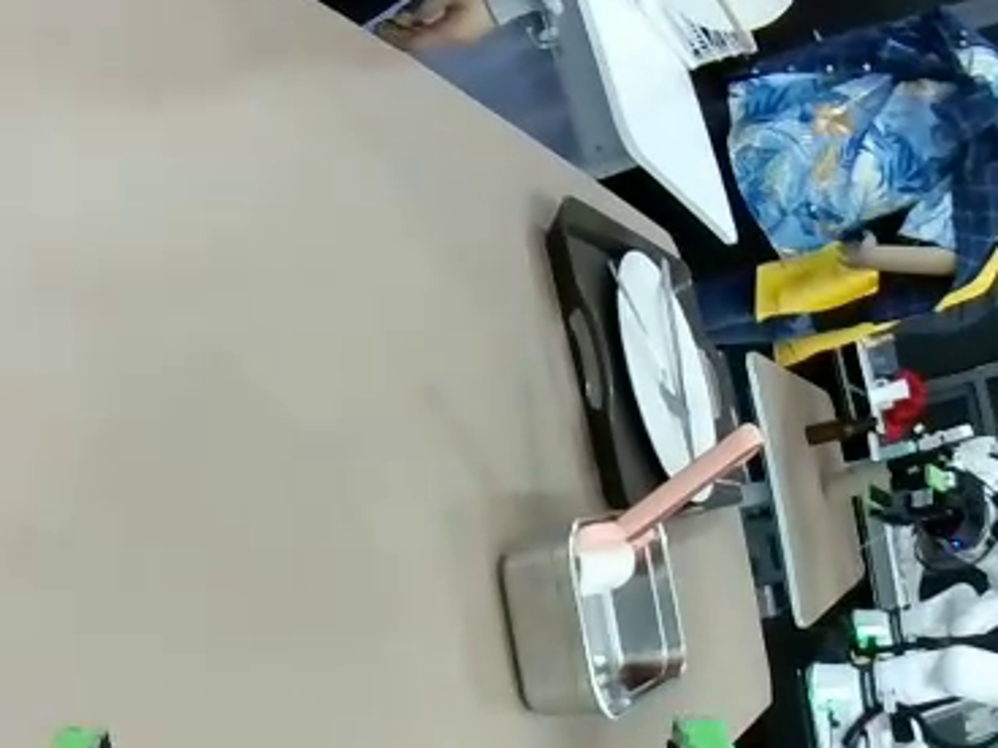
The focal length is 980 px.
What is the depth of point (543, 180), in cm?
83.3
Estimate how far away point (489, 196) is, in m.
0.723
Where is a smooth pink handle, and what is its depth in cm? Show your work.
Location: (739, 448)
Edge pixels: (621, 533), (758, 432)
Apparent span = sqrt((758 - 621)**2 + (533 - 432)**2) = 170 px
Physical span ~ 11.1 cm
Distance = focal length * physical span / apparent span = 980 * 11.1 / 170 = 64.0 cm
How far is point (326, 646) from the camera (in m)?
0.455
